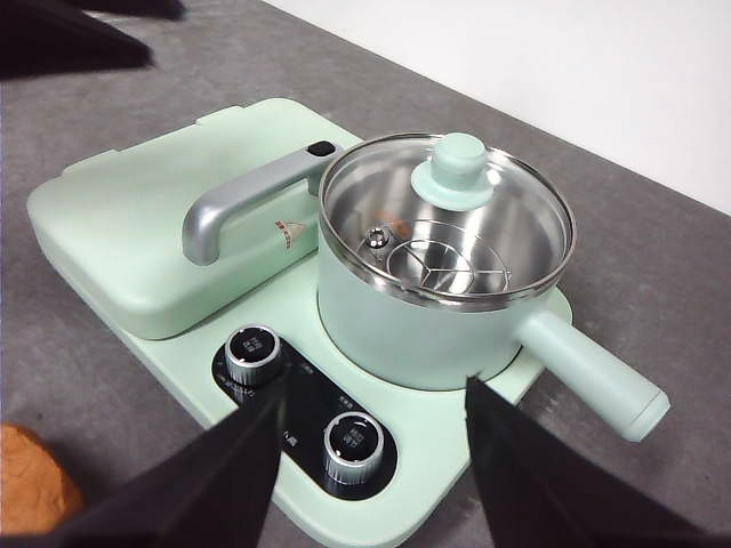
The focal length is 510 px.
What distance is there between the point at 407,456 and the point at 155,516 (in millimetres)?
238

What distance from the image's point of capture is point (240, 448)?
8.9 cm

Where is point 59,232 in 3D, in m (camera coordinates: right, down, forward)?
(-0.210, -0.027, 0.346)

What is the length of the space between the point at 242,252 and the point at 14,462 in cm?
17.1

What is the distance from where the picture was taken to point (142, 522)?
0.069 meters

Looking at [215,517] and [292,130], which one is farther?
[292,130]

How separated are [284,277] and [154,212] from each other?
101 mm

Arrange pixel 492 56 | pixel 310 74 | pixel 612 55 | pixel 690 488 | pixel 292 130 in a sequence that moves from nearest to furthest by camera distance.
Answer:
1. pixel 690 488
2. pixel 292 130
3. pixel 612 55
4. pixel 492 56
5. pixel 310 74

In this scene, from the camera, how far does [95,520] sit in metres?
0.069

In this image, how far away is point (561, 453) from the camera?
0.086 metres

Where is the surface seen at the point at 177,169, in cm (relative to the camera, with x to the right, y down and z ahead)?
(-15.3, -8.0, 40.2)

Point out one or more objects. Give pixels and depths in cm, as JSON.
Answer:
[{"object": "steamer", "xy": [417, 331], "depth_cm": 28.5}]

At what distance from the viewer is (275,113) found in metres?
0.476

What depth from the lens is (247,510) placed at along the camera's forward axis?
0.095 m

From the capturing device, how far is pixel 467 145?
282 millimetres

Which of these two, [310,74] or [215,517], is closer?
[215,517]

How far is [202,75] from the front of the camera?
2.264 ft

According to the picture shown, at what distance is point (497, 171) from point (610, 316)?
19.8cm
